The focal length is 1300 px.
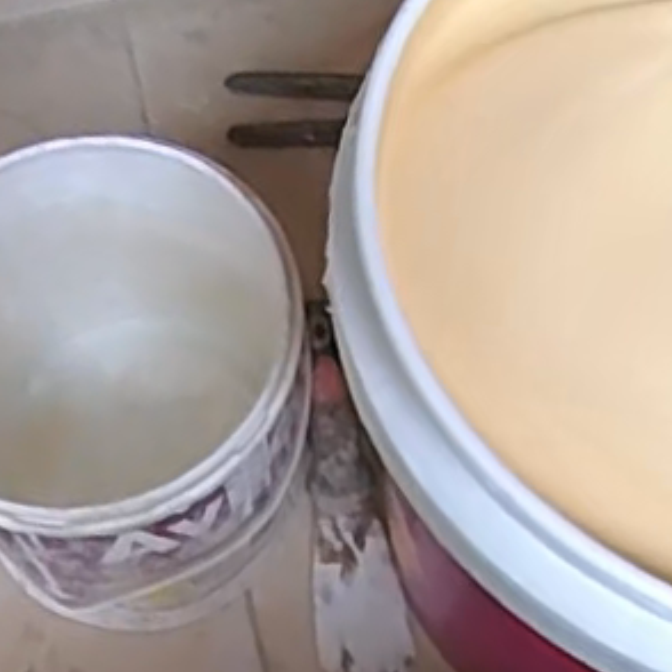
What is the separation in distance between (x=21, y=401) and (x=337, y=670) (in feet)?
0.715

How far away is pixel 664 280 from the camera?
1.353 ft

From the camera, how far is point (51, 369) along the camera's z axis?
697 millimetres

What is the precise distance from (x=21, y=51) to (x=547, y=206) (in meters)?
0.498

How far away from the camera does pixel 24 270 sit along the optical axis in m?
0.641

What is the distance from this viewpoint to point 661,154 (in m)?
0.425

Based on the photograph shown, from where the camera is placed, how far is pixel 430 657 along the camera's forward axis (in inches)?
25.62

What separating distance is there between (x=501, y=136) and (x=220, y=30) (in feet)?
1.423

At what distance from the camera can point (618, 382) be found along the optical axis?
15.73 inches

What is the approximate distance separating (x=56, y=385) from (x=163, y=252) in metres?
0.103

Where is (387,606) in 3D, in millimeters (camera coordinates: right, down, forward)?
(26, 136, 661)

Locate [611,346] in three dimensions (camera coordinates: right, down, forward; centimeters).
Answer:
(8.5, 0.3, 40.3)

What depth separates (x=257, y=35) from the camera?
82.3cm

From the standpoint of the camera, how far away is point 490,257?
1.329 ft

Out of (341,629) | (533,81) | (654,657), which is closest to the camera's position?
(654,657)

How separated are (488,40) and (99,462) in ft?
1.209

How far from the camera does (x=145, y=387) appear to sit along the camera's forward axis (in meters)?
0.704

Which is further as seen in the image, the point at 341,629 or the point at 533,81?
the point at 341,629

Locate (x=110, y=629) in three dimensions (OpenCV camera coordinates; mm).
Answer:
(-111, 144, 642)

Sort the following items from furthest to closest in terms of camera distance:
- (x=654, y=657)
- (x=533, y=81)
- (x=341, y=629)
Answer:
(x=341, y=629) > (x=533, y=81) > (x=654, y=657)

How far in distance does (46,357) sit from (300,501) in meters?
0.156
